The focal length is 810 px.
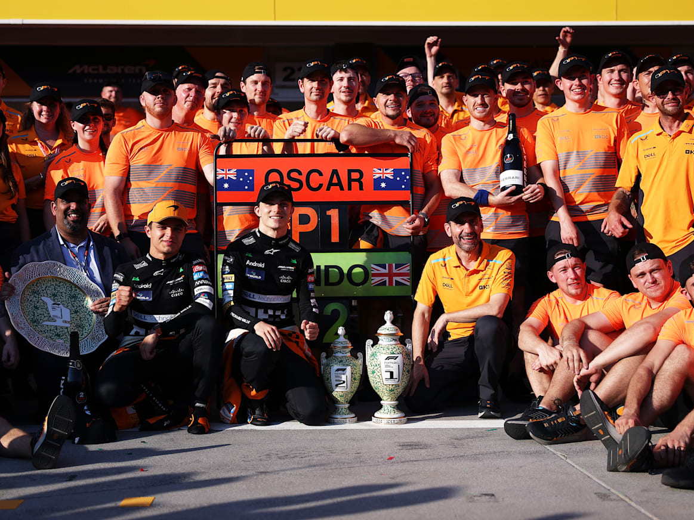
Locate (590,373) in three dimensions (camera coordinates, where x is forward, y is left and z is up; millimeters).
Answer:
(4981, -1483, -692)

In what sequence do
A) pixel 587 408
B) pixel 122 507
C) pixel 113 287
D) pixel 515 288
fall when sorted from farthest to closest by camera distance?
pixel 515 288 > pixel 113 287 > pixel 587 408 > pixel 122 507

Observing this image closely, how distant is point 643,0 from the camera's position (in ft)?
38.6

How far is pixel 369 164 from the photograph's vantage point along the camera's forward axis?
6.34 metres

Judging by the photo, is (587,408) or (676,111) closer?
(587,408)

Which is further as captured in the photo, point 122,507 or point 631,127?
point 631,127

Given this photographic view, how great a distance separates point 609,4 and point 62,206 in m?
8.97

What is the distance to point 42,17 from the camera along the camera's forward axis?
443 inches

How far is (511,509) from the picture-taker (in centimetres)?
360

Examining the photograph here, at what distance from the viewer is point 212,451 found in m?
4.68

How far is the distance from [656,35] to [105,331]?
33.4 feet

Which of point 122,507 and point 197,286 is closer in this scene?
point 122,507

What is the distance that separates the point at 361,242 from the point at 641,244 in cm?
209

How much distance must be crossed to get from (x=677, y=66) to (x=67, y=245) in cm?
535

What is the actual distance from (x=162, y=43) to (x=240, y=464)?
941 cm

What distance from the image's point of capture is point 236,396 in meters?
5.54

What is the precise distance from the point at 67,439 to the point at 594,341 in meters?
3.36

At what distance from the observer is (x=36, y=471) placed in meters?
4.28

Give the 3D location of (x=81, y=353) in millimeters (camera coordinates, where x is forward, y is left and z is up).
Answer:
(5476, 1796, -636)

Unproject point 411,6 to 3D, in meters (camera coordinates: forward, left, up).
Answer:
(11.63, -0.92, 3.62)

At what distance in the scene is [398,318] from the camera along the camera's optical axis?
687 centimetres

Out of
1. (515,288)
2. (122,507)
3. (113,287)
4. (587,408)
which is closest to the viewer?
(122,507)

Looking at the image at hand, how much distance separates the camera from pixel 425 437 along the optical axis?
503cm
